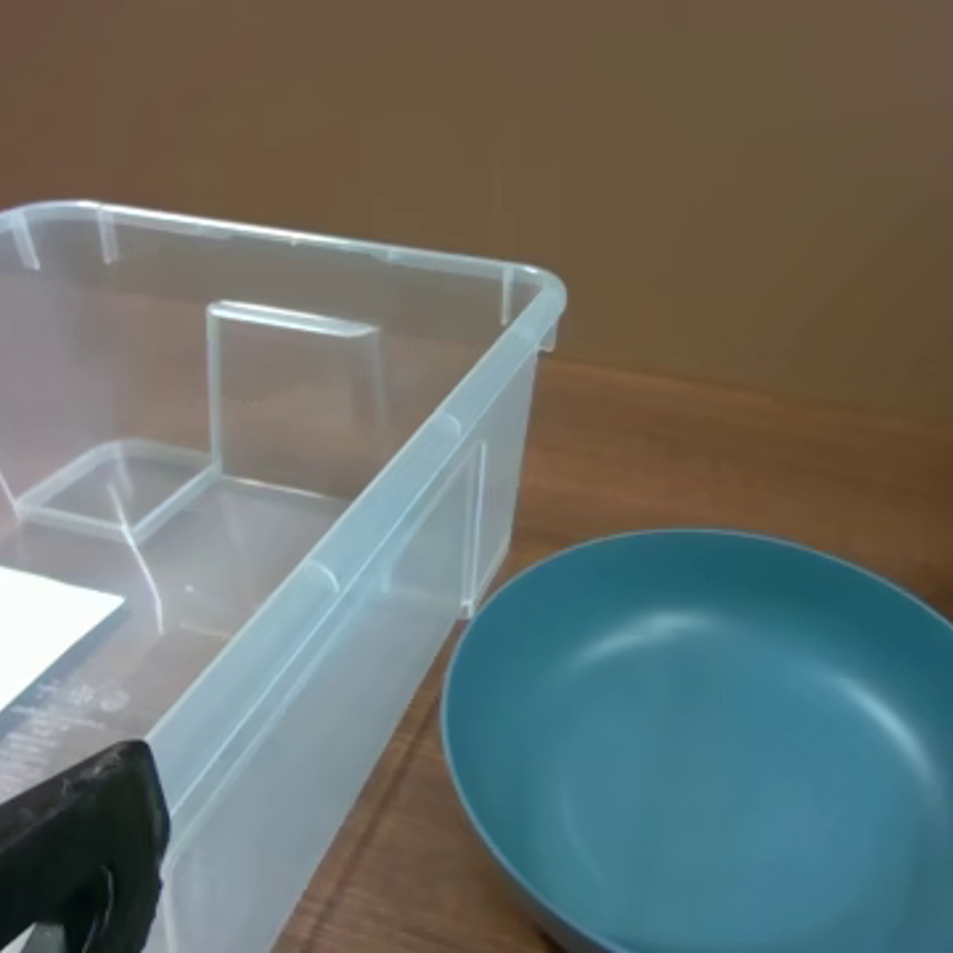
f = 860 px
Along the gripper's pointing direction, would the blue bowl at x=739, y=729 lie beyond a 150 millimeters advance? Yes
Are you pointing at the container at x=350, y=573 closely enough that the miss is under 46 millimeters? No
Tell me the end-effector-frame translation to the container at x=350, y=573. Left: 57 millimeters, down: 31 millimeters and forward: 97 millimeters
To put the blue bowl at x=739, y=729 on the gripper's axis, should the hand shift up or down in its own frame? Down
